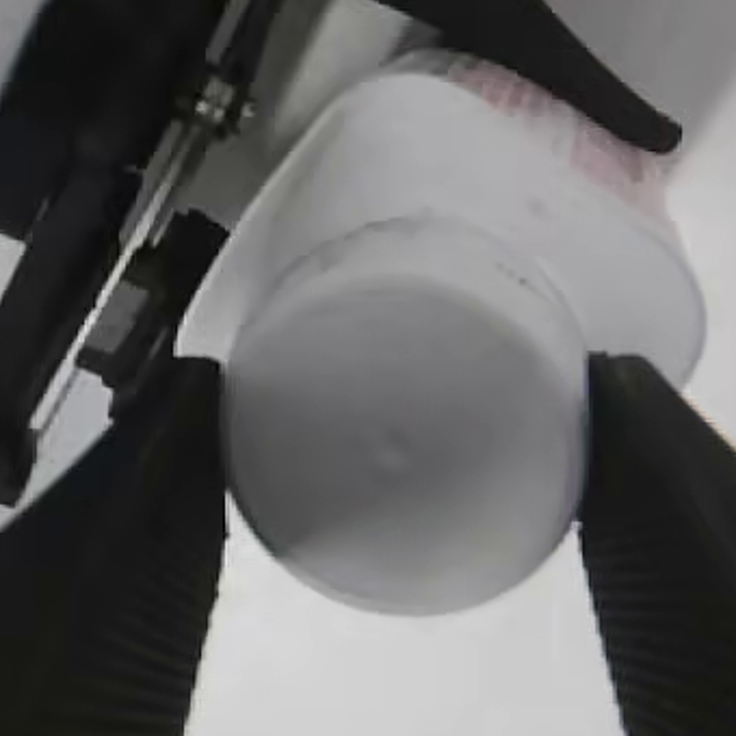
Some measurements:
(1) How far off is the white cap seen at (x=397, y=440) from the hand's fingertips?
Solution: 16 mm
